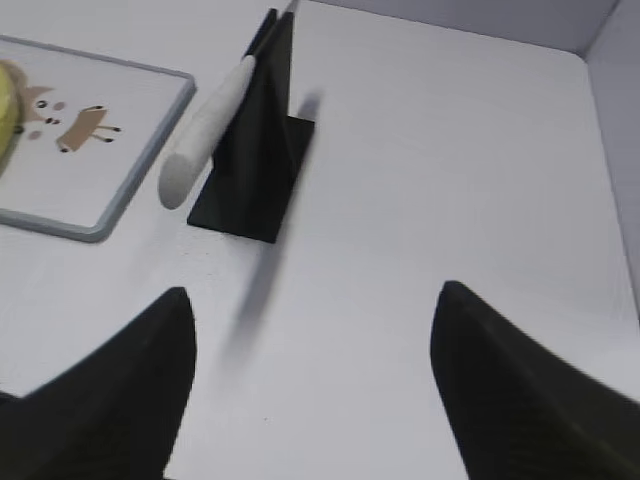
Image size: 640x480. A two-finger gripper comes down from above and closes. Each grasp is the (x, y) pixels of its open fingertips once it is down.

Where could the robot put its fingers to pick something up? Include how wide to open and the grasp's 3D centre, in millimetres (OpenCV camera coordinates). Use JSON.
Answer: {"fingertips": [[193, 103], [275, 128]], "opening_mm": 60, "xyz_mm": [-60, -72, 332]}

